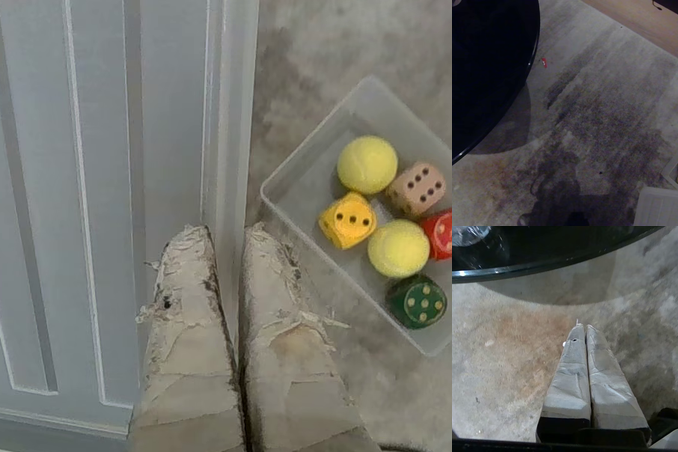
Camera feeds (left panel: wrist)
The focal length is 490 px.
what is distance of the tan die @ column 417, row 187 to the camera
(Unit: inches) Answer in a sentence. In this image, the depth of the tan die @ column 417, row 187 is roughly 20.6 in.
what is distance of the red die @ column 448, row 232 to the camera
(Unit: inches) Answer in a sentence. In this image, the depth of the red die @ column 448, row 232 is roughly 20.3 in.
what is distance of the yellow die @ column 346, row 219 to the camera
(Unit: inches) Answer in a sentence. In this image, the depth of the yellow die @ column 346, row 219 is roughly 20.7 in.
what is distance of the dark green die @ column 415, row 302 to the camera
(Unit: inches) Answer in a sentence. In this image, the depth of the dark green die @ column 415, row 302 is roughly 20.5 in.
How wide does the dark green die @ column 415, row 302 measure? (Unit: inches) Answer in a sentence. In reality, the dark green die @ column 415, row 302 is 2.4 in wide.
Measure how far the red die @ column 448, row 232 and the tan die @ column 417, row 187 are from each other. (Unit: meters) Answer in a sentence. The Euclidean distance from the red die @ column 448, row 232 to the tan die @ column 417, row 187 measures 0.059 m.
